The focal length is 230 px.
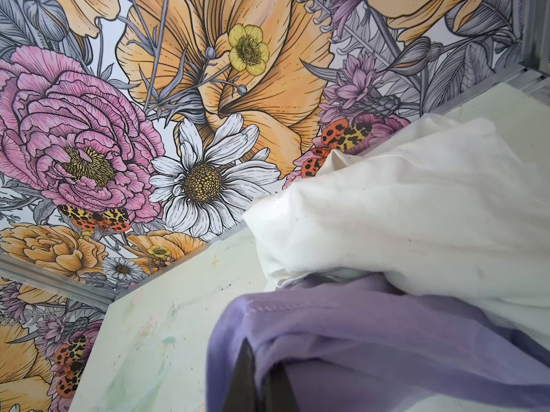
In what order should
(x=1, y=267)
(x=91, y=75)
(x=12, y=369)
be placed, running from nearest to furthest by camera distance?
1. (x=91, y=75)
2. (x=12, y=369)
3. (x=1, y=267)

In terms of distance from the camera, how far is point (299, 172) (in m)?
0.500

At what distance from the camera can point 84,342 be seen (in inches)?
27.15

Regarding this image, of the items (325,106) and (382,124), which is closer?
(325,106)

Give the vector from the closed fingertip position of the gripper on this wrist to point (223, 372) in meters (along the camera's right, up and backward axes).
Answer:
(-0.015, -0.011, -0.003)

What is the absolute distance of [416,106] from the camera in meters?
0.431

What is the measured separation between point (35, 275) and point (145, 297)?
35.8 centimetres

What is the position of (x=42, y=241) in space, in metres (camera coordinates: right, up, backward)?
(-0.631, -0.088, -0.578)

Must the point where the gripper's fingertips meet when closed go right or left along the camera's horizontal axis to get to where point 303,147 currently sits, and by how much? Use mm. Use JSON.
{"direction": "right", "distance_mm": 60}

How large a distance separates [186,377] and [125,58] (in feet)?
1.652

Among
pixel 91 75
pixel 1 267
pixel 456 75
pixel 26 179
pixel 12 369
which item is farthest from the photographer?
pixel 1 267

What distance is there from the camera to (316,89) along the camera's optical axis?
0.393m

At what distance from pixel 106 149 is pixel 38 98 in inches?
4.37

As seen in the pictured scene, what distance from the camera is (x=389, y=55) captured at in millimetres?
372

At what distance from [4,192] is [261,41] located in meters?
0.615

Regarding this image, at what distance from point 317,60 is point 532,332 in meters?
0.364

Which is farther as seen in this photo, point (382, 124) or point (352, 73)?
point (382, 124)

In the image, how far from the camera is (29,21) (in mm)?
300

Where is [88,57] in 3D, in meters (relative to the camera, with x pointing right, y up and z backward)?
(-0.274, 0.203, -0.332)

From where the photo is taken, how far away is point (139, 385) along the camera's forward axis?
45.6 cm

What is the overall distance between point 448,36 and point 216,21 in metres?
0.330

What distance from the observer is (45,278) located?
66.1 centimetres

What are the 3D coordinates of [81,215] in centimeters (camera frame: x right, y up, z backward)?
(-47.3, -2.2, -53.1)

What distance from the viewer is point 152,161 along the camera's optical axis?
450 mm

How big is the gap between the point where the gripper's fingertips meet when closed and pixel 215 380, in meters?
0.026

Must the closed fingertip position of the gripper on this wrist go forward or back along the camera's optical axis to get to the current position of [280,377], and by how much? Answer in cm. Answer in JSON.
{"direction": "back", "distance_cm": 2.3}

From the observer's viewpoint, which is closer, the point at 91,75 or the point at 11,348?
the point at 91,75
